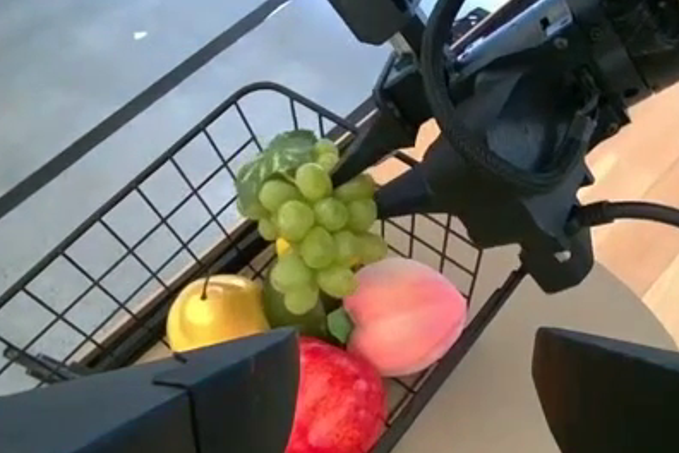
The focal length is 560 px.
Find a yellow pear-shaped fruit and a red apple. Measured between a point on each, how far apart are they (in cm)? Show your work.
Yellow pear-shaped fruit: at (216, 314), depth ≈ 34.7 cm
Red apple: at (343, 398), depth ≈ 32.1 cm
Offset in the image plane ≈ 9.3 cm
Depth offset = 34.7 - 32.1 = 2.6 cm
Straight-line distance = √(offset in the image plane² + depth offset²) = √(9.3² + 2.6²) = 9.7 cm
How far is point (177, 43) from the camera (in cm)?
192.3
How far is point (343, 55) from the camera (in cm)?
180.3
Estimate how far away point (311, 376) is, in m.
0.325
